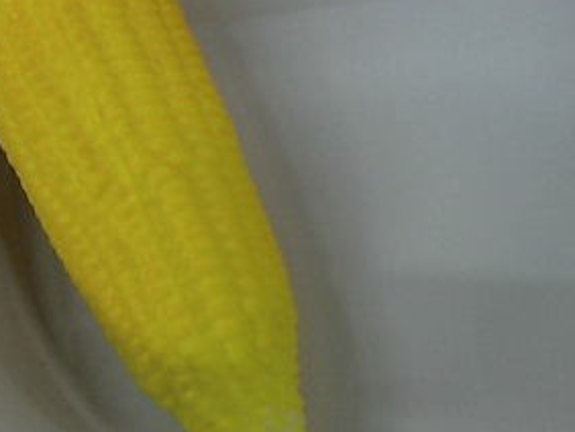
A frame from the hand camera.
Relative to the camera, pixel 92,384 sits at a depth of 22.3 centimetres.
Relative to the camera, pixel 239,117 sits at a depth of 24.5 centimetres.
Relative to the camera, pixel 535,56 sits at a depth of 23.4 centimetres.
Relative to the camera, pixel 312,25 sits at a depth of 25.0 centimetres.
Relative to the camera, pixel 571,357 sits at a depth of 20.9 centimetres.
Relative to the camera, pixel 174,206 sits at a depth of 19.7 centimetres.
